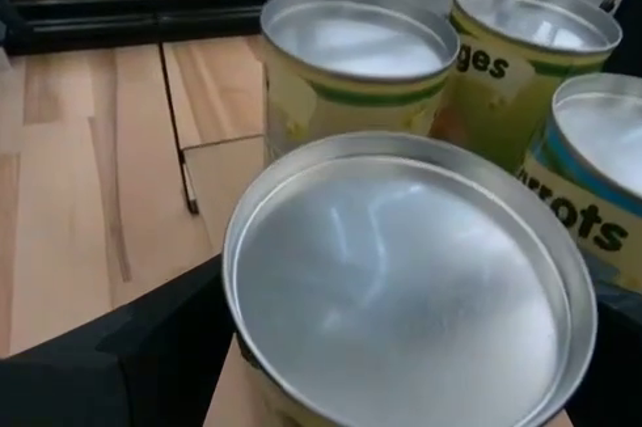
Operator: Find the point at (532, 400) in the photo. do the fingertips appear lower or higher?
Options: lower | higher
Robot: higher
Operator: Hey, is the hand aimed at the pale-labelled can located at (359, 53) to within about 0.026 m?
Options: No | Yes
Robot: No
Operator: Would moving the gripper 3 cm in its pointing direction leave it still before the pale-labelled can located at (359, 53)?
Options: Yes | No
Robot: Yes
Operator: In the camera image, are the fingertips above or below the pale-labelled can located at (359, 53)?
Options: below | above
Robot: below
